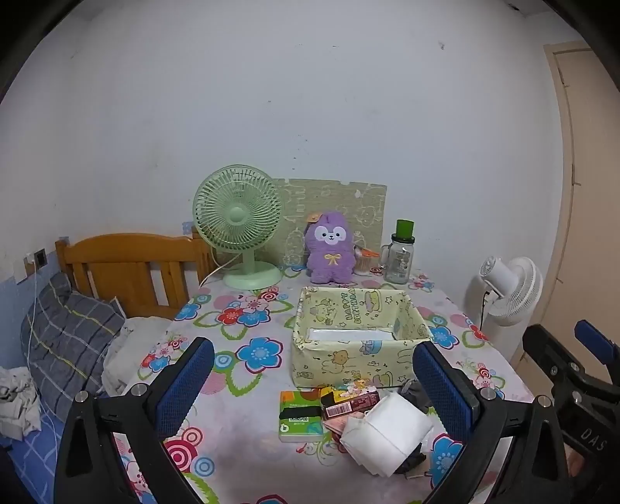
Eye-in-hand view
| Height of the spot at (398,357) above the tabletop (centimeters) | 7.3 |
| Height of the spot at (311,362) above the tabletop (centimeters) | 6.9 |
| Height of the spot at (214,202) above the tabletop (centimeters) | 23.9 |
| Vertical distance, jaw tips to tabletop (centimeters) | 20.9 |
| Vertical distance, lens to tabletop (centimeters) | 29.1 |
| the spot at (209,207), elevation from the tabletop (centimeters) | 22.8 |
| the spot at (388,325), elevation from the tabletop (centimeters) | 2.6 |
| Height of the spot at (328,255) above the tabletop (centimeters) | 7.8 |
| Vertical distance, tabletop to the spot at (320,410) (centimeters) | 2.5 |
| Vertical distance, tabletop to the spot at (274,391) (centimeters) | 0.0 |
